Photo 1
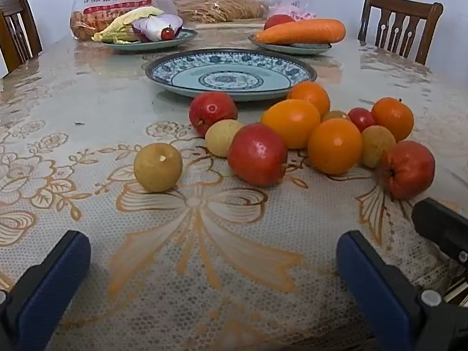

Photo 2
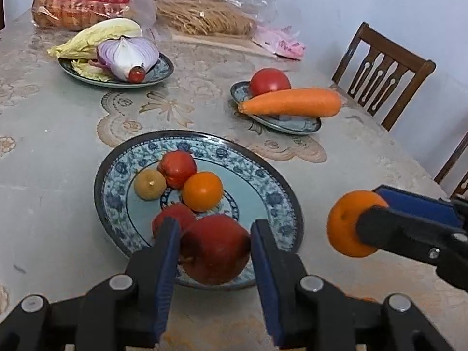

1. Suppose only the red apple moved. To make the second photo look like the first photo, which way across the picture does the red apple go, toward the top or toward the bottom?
toward the top
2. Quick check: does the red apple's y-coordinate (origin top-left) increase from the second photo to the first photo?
no
